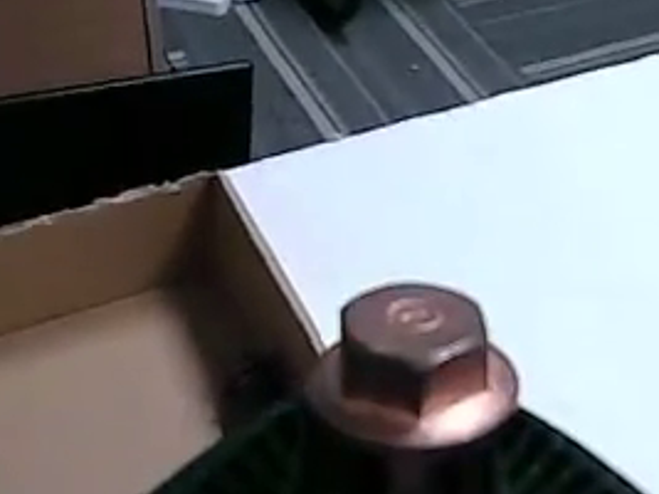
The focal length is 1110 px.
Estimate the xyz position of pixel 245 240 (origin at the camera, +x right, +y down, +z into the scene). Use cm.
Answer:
(-3.0, -0.2, 41.0)

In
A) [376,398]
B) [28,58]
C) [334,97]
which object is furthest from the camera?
[334,97]

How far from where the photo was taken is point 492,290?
17.74 inches

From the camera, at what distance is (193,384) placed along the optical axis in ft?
1.371

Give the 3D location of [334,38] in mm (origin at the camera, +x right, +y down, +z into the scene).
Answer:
(8, -347, 1858)

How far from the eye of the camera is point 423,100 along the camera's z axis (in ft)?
5.699

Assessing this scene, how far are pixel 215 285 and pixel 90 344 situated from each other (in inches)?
2.05

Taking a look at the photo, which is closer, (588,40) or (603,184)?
(603,184)

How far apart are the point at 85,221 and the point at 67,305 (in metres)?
0.040

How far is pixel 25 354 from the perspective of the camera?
42.7 cm

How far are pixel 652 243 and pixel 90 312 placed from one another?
0.233 metres

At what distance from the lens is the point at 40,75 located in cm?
128.7

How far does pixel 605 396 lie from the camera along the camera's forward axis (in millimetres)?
411

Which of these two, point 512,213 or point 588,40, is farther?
point 588,40

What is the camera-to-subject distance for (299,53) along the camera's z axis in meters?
1.821

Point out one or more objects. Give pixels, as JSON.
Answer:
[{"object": "copper bolt", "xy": [415, 364]}]

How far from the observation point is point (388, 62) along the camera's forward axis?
180.8 centimetres

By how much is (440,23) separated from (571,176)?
1444 mm
